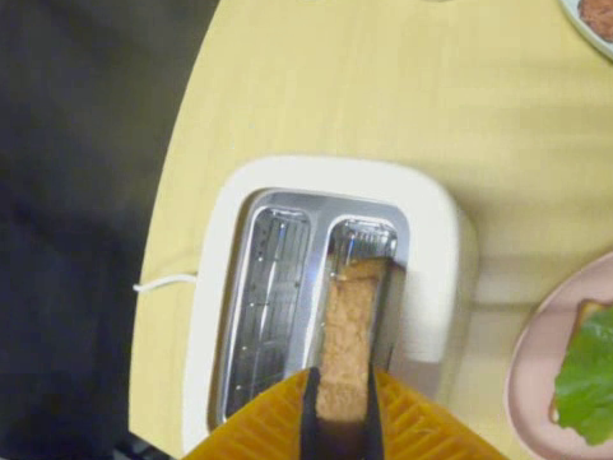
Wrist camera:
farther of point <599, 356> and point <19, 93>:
point <19, 93>
